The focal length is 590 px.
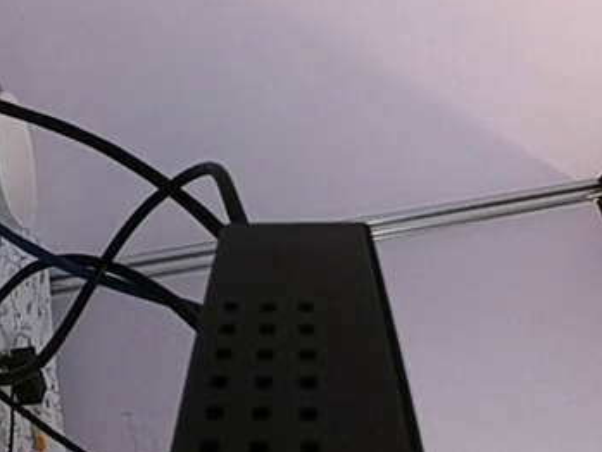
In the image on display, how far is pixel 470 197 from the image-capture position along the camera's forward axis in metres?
0.931

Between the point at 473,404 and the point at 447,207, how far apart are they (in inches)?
12.41

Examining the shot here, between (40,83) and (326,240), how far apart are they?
0.486m

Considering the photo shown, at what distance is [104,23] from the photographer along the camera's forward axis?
0.458 m

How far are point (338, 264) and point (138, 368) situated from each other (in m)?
0.751

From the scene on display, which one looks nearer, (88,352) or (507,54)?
(507,54)

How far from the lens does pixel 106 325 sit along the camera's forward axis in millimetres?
803

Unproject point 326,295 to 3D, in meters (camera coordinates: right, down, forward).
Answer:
(0.004, 0.010, 0.085)

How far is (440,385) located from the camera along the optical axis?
0.820 metres

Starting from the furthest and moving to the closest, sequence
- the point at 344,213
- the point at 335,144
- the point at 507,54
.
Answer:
the point at 344,213 > the point at 335,144 > the point at 507,54

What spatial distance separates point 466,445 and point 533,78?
20.07 inches

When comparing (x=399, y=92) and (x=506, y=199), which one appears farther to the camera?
(x=506, y=199)

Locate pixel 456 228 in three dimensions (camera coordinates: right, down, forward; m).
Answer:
(0.256, 0.004, 0.946)

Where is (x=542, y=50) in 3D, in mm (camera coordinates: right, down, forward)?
(280, -203, 622)

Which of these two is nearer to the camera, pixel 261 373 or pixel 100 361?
pixel 261 373

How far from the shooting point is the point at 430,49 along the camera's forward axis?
586 millimetres

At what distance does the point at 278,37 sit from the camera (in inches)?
20.67

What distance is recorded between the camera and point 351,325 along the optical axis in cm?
7.9

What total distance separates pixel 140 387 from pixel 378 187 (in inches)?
17.12

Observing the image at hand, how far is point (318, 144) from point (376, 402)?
643mm

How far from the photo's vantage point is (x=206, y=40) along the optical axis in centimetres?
50.7

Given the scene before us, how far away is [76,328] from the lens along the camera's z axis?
0.793 m

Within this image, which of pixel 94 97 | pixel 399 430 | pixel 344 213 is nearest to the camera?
pixel 399 430
